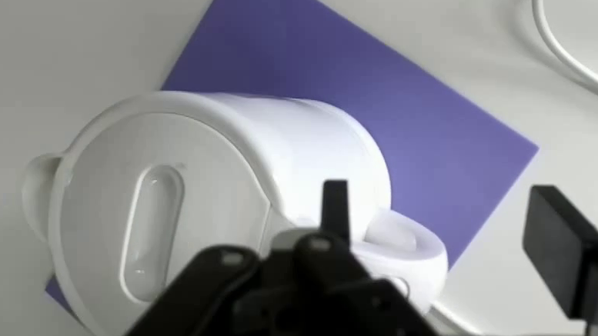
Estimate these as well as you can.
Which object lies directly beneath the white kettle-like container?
A purple sheet lies beneath the white kettle-like container.
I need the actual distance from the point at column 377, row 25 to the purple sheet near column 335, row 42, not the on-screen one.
Approx. 0.032 metres
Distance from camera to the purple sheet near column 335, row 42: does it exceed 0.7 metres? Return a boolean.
False
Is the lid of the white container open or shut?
The lid is shut.
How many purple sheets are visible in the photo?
One purple sheet.
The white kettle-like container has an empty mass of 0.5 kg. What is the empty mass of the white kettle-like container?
The empty mass of the white kettle-like container is 0.5 kg.
